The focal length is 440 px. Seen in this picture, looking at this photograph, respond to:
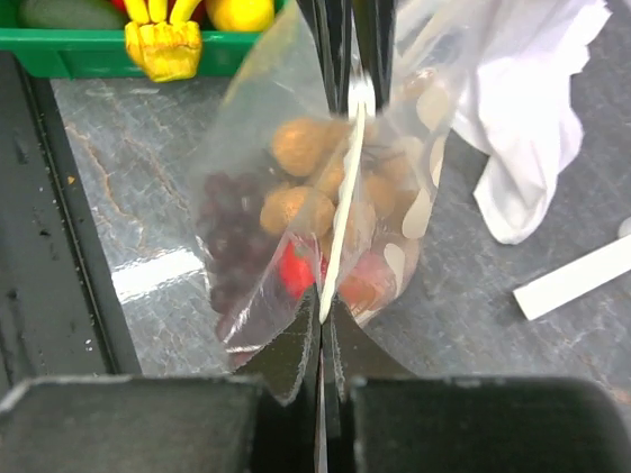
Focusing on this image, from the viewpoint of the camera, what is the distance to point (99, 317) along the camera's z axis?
1.099 ft

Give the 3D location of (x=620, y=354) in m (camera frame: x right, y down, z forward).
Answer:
(0.286, 0.111, 0.399)

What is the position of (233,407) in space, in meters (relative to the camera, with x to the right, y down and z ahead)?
(-0.006, 0.013, 0.033)

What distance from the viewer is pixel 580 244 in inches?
17.02

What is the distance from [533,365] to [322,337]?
0.346 metres

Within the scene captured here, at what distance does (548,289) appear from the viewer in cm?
38.6

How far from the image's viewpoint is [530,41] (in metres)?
0.354

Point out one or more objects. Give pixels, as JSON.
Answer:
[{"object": "zipper", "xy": [348, 182]}, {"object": "food", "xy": [297, 210]}]

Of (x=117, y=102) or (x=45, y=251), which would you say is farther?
(x=117, y=102)

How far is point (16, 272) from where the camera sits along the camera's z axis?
33.3cm

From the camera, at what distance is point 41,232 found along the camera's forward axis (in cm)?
34.7

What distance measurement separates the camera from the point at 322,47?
0.141 metres

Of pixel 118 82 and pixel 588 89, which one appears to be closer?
pixel 118 82

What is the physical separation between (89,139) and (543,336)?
438 millimetres

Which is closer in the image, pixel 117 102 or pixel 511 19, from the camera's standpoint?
pixel 511 19

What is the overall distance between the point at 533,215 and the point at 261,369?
1.251 ft

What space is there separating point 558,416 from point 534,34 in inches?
15.45

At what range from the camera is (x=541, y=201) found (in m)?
0.391
